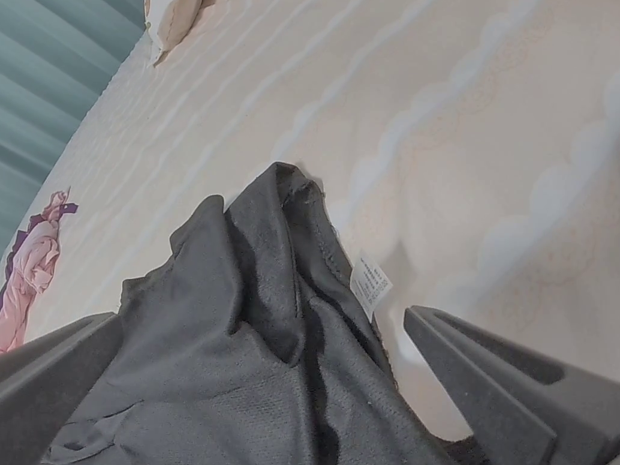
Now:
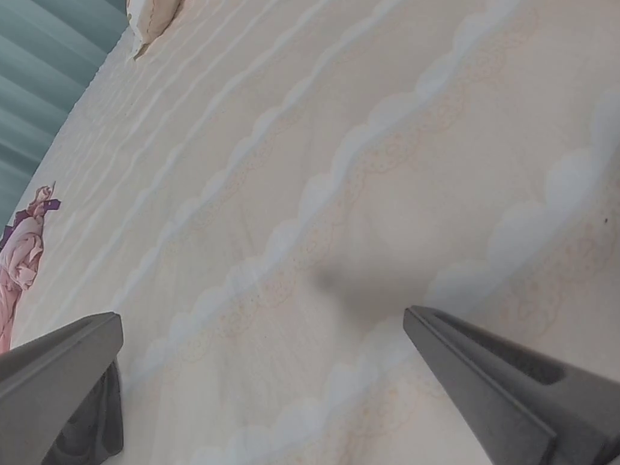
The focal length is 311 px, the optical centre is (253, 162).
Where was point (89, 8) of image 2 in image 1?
[102, 18]
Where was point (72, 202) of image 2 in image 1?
[91, 204]
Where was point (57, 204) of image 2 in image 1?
[74, 208]
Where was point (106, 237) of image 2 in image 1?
[134, 234]
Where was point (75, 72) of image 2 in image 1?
[88, 80]
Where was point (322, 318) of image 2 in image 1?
[380, 284]
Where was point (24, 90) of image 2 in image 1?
[35, 99]
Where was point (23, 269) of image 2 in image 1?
[39, 272]
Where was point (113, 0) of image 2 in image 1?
[125, 11]
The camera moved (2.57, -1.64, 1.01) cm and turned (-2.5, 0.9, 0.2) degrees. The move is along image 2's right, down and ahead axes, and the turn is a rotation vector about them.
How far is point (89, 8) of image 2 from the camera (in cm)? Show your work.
Match in image 1: (102, 18)
Lens distortion: too large to triangulate
Depth ~ 133.7 cm
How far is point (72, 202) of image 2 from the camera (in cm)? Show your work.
Match in image 1: (91, 204)
Lens distortion: too large to triangulate
Depth ~ 50.6 cm
